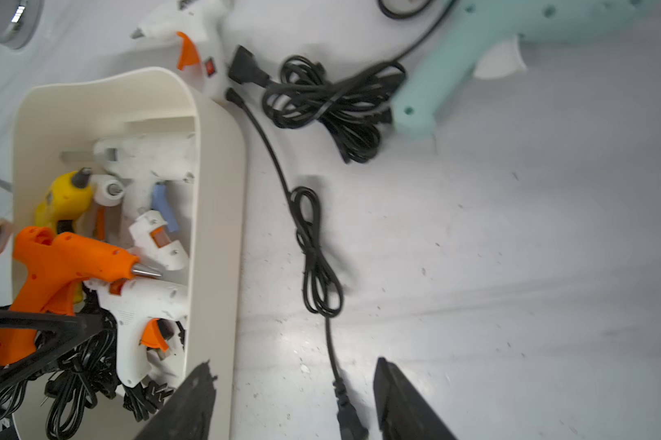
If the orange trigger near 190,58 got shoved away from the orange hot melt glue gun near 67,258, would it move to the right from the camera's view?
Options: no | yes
yes

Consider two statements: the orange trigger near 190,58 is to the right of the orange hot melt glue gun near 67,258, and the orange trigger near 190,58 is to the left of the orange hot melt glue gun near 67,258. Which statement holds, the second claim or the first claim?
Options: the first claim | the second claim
the first claim

